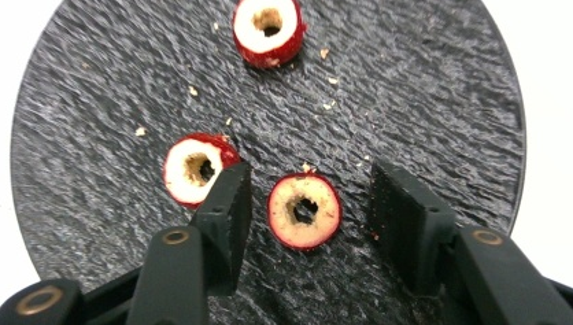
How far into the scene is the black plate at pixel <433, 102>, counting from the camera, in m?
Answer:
0.122 m
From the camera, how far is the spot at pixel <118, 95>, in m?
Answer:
0.136 m
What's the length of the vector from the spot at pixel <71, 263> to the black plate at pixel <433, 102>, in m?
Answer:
0.165 m
